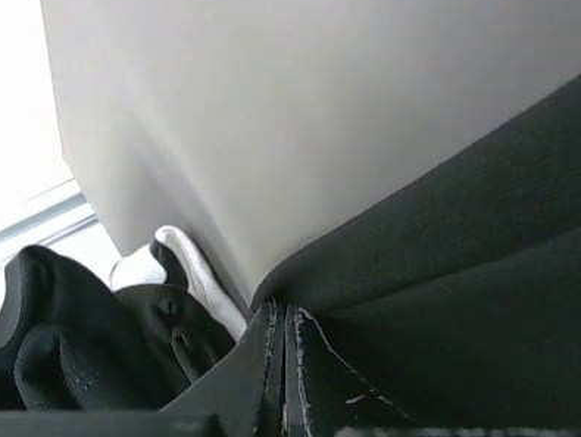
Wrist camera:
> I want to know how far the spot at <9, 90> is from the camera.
Around 26.7 centimeters
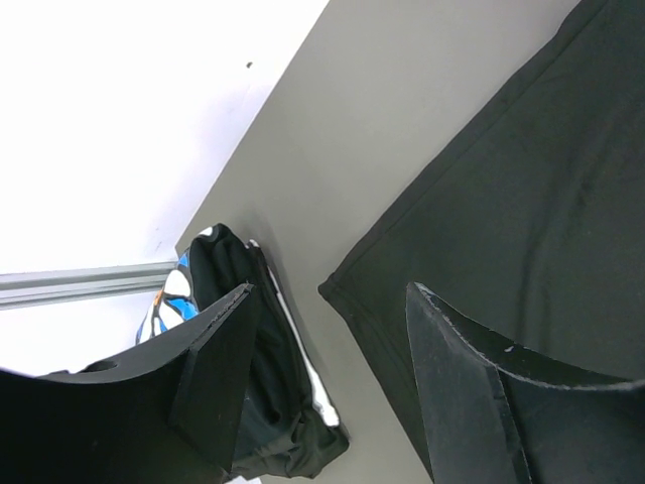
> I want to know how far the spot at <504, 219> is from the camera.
Around 24.0 centimeters
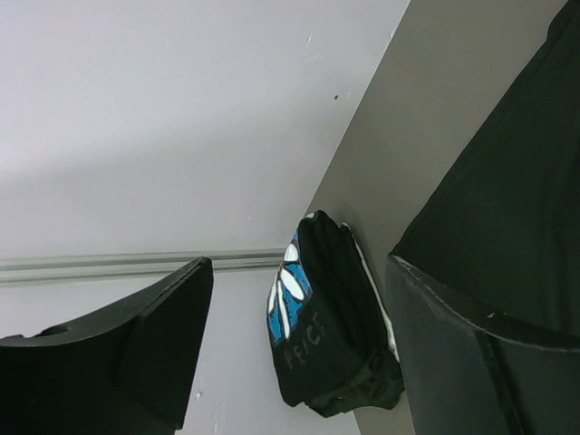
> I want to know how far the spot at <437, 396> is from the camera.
Around 9.1 centimeters
